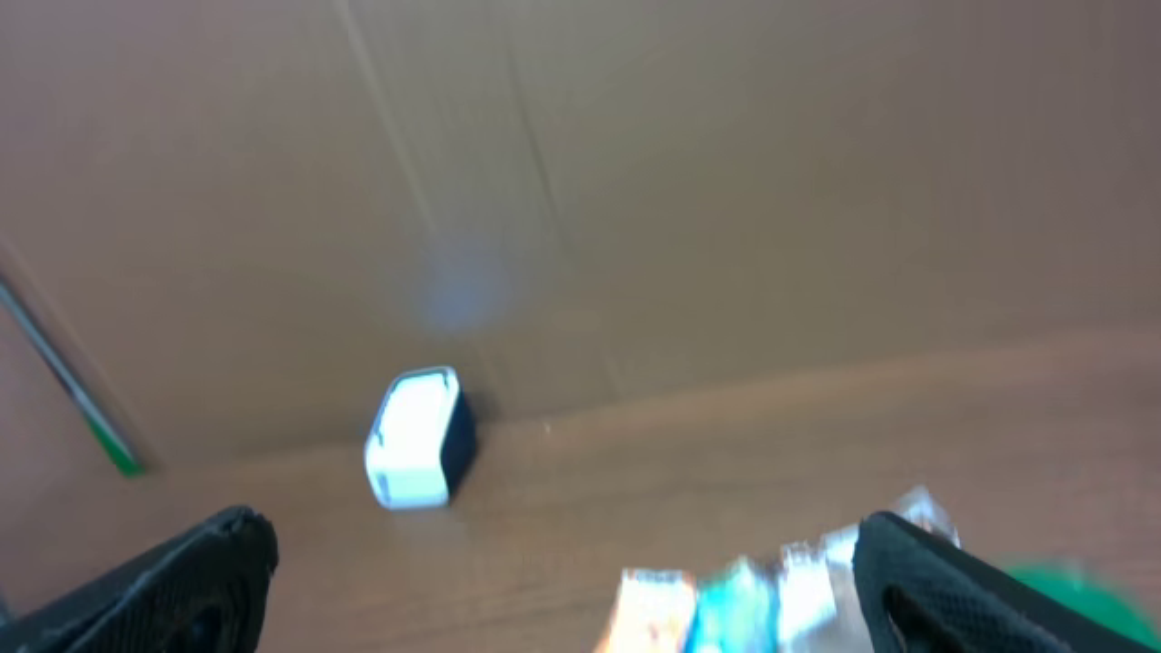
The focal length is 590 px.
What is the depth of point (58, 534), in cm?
82.0
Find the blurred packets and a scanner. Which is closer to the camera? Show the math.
Blurred packets: at (762, 599), depth: about 34.3 cm
Scanner: at (419, 441), depth: about 60.0 cm
Comparison: 34.3 < 60.0
Closer: blurred packets
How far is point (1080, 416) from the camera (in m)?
0.447
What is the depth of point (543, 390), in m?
0.699
